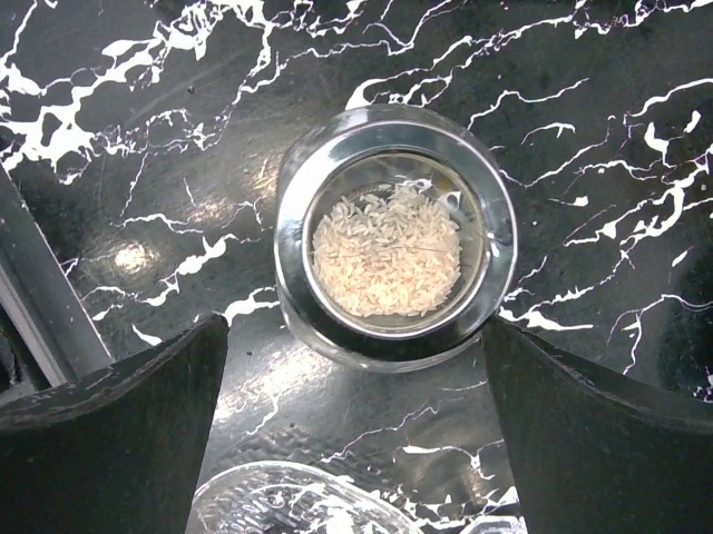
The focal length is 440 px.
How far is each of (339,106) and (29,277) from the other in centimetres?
19.0

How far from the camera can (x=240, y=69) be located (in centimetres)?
22.0

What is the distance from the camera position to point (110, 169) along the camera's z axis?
0.225m

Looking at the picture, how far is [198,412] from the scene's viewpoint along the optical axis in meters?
0.121

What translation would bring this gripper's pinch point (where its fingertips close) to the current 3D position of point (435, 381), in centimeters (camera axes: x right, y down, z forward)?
(4.1, 3.8, 8.0)

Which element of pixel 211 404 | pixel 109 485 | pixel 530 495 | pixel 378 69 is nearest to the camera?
pixel 109 485

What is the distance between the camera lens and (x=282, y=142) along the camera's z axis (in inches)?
8.74

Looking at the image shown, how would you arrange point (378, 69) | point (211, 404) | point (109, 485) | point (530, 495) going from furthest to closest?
point (378, 69), point (211, 404), point (530, 495), point (109, 485)

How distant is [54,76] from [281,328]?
17.5cm

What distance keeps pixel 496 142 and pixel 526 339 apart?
135 mm

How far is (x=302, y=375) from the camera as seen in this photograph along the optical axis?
0.230 m

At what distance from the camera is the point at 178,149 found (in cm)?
22.3

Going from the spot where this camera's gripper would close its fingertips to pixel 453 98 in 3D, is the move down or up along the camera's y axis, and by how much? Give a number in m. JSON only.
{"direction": "up", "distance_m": 0.107}

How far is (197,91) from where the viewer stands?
0.221 meters

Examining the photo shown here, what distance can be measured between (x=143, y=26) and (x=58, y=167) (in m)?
0.085

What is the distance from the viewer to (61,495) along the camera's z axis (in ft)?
0.218

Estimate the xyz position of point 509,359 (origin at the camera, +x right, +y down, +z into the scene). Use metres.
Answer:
(0.042, 0.025, 0.123)

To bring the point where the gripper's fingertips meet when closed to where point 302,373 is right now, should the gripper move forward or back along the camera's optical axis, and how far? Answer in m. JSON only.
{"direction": "forward", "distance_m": 0.081}

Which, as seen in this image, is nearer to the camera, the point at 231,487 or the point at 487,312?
the point at 487,312

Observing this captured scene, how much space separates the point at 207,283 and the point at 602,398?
0.639 feet

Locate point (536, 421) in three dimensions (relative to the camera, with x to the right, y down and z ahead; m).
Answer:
(0.042, 0.036, 0.105)

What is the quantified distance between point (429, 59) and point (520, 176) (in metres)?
0.075

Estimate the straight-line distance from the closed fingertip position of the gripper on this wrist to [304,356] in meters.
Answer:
0.089

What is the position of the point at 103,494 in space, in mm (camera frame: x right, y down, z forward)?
(-46, 40, 77)

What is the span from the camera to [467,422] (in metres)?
0.231

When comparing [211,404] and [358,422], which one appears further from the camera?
[358,422]
